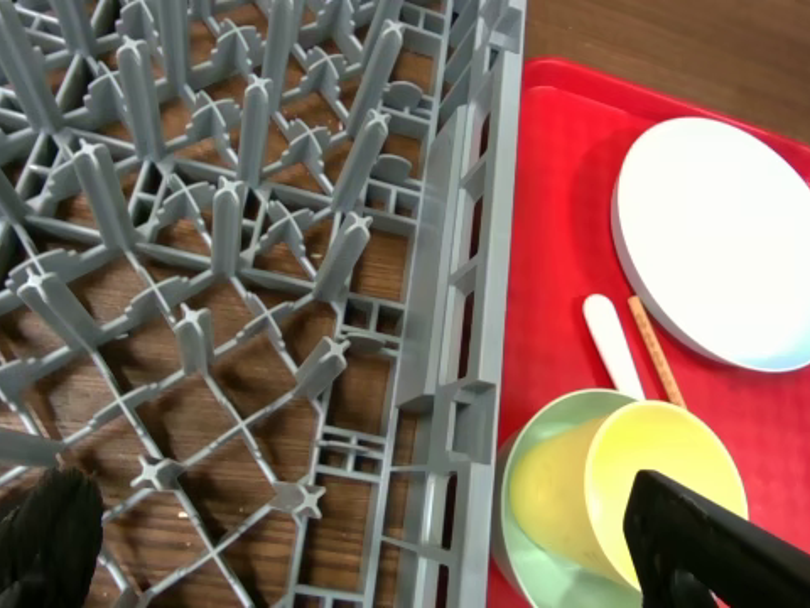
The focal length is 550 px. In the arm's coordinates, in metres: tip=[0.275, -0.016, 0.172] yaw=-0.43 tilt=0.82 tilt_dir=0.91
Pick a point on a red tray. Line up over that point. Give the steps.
Red tray: pixel (804, 423)
Spot straight below the gripper: (277, 497)
Offset right in the picture ≈ 0.344 m
Offset up in the picture ≈ 0.047 m
Picture right, in the arm's axes = (cos(yaw), sin(yaw)) = (cos(-0.43), sin(-0.43)) = (0.909, -0.417)
Picture up, in the arm's axes = (-sin(yaw), cos(yaw)) = (0.417, 0.909)
Move = offset right × picture right + offset up × picture up = 0.344 × (0.909, -0.417) + 0.047 × (0.417, 0.909) = (0.332, -0.101) m
New position = tip + move = (0.275, -0.016) + (0.332, -0.101) = (0.607, -0.117) m
Distance to move = √(0.332² + (-0.101)²) = 0.347 m
Lined up before moving (within 0.02 m)? 0.347 ≥ 0.02, so no
